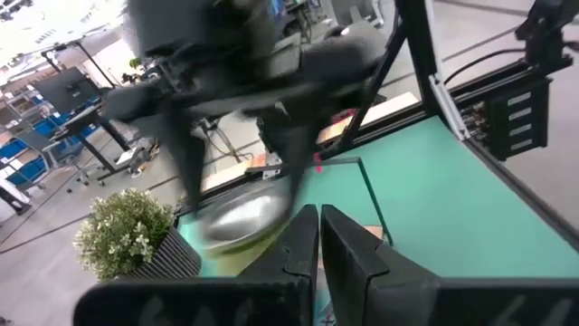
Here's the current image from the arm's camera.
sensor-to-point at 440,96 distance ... 61.0cm
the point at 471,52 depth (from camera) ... 266.0cm
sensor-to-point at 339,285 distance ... 7.7cm
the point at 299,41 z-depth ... 133.6cm
